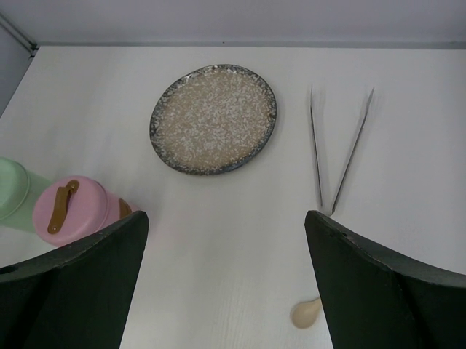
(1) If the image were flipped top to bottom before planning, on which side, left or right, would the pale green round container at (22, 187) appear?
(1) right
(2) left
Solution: 2
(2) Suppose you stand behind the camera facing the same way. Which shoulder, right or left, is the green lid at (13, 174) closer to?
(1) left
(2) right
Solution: 1
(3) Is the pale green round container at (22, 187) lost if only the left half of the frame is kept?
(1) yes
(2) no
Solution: 2
